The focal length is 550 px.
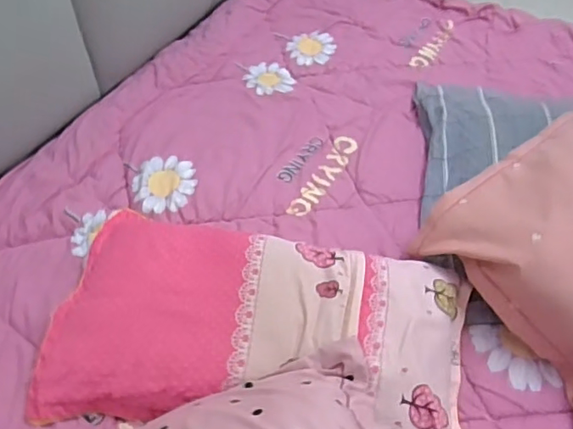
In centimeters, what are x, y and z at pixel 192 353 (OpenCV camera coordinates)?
(-14.2, 20.8, 81.4)

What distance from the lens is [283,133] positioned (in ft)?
4.043

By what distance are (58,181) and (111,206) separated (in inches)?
5.23

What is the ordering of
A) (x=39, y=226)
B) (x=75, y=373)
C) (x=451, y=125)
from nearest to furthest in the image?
1. (x=75, y=373)
2. (x=39, y=226)
3. (x=451, y=125)

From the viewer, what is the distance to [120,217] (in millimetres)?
1052

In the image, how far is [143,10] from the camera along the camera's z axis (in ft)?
4.296

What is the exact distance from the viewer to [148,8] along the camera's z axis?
4.334 ft

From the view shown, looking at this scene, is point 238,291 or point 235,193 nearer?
point 238,291

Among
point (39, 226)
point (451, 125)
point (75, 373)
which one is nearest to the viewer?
point (75, 373)

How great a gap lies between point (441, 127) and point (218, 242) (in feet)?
1.892

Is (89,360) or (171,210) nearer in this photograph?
(89,360)

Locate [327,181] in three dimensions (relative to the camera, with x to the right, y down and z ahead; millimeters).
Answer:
(85, -69, 1162)

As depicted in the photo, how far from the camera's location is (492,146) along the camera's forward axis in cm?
112.9

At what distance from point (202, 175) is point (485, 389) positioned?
0.670 meters

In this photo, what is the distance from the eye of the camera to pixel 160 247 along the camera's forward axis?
0.922 metres

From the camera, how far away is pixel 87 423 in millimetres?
823

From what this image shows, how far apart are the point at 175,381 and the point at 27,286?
14.23 inches

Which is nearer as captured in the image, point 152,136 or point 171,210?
point 171,210

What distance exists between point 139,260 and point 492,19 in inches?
46.76

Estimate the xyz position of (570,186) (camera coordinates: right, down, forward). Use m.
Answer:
(0.460, -0.044, 0.906)

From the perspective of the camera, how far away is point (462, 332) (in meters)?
0.924

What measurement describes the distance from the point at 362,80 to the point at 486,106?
30.4 centimetres

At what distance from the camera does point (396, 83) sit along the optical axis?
53.33 inches
